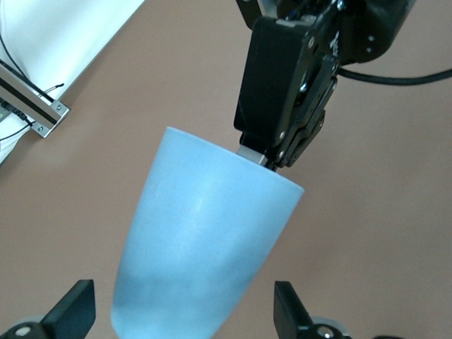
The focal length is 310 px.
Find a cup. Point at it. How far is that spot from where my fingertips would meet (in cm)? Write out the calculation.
Where the fingertips would meet: pixel (184, 299), depth ≈ 16.4 cm
Cup: pixel (213, 212), depth ≈ 17.5 cm
Forward = object depth - fingertip depth = 17.5 - 16.4 = 1.1 cm
Right of the fingertips ≈ 1.6 cm
Down from the fingertips ≈ -4.6 cm
Straight-line distance = √(forward² + right² + down²) = √(1.1² + 1.6² + (-4.6)²) = 5.0 cm
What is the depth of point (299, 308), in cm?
12.3
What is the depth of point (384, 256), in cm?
56.7
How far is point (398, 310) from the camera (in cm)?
55.0
